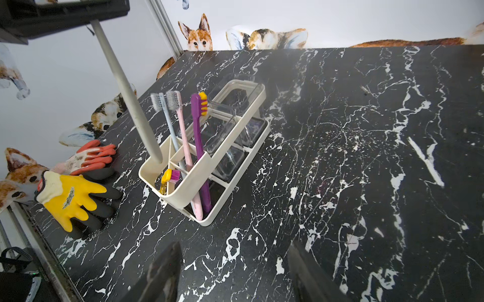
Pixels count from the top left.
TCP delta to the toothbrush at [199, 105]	1.6 inches to the left, 1.9 inches up, 5.0 inches forward.
